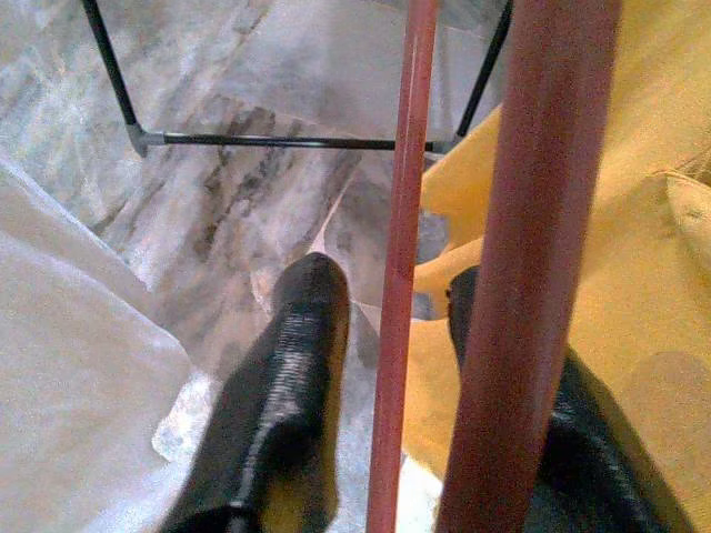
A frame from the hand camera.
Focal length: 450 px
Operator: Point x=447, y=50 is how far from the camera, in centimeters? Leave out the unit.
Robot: 89.9
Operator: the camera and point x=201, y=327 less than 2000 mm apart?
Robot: Yes.
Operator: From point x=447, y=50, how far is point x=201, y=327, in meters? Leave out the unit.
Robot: 0.704
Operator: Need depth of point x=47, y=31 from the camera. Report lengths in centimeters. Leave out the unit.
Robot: 81.1
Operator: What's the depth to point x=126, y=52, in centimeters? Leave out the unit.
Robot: 81.2
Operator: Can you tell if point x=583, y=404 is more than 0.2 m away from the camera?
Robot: No.
